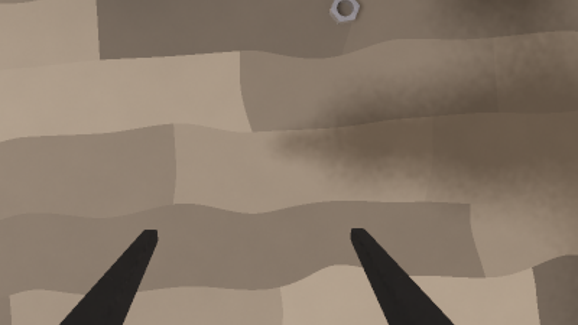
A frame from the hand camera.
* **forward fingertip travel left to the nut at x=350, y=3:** 0.113 meters.
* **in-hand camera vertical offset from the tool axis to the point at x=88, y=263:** Down 0.057 meters.
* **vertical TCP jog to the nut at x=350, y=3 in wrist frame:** Up 0.076 meters.
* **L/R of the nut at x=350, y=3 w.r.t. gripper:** Right.
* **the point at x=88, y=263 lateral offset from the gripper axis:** Left 0.085 meters.
